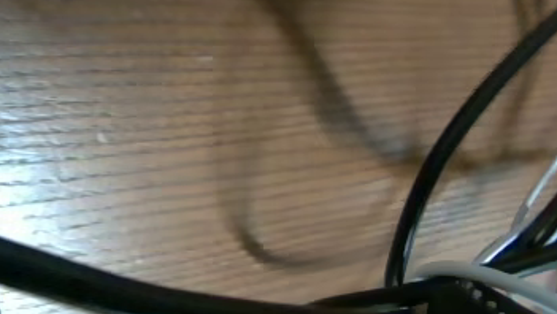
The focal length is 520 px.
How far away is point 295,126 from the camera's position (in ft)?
0.51

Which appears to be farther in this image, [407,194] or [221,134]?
[407,194]

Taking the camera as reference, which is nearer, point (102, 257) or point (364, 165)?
point (102, 257)

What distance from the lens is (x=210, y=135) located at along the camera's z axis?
0.462 ft

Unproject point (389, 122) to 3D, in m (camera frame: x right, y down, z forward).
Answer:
(0.037, -0.012, 0.178)

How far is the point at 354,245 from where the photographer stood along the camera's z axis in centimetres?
19.7

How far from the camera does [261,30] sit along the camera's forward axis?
13.5 centimetres

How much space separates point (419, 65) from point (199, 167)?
0.08 meters

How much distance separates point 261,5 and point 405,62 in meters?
0.06

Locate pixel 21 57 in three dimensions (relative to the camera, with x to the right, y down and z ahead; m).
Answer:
(-0.056, -0.021, 0.105)

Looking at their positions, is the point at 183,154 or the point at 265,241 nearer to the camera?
the point at 183,154

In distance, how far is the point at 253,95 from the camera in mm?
143

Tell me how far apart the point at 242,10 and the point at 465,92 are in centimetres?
10.1

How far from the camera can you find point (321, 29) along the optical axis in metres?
0.15

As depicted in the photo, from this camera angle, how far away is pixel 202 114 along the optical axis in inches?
5.37

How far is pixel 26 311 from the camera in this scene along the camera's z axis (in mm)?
133

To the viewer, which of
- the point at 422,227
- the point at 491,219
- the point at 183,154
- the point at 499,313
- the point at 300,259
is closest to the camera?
the point at 499,313

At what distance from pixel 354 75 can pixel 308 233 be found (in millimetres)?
57

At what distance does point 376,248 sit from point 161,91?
0.12 metres

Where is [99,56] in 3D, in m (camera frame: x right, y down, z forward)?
(-0.041, -0.023, 0.114)

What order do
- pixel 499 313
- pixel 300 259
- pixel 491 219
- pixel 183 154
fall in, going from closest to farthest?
pixel 499 313 < pixel 183 154 < pixel 300 259 < pixel 491 219

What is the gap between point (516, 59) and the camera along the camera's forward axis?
192 millimetres

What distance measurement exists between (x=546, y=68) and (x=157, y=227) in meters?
0.17
